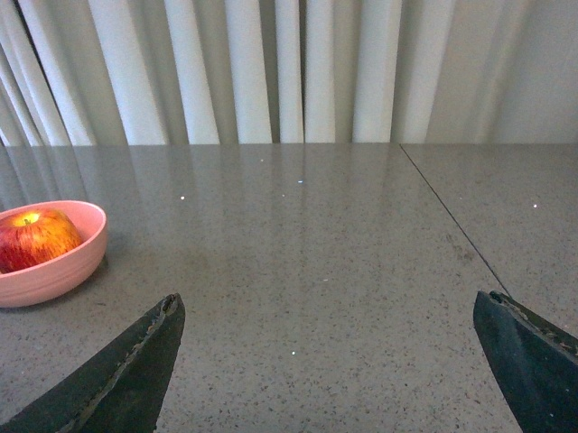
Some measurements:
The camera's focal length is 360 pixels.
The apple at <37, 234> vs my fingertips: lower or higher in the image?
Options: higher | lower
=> higher
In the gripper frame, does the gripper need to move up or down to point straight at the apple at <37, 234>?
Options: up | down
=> down
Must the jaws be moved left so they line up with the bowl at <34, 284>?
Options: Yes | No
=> Yes
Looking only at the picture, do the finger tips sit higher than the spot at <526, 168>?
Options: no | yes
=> no
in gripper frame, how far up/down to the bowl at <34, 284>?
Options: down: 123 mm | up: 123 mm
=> down: 123 mm
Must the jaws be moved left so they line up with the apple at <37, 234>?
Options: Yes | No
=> Yes
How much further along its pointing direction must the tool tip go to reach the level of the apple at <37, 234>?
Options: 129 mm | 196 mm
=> 196 mm
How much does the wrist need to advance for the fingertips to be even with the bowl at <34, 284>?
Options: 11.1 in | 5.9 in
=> 5.9 in
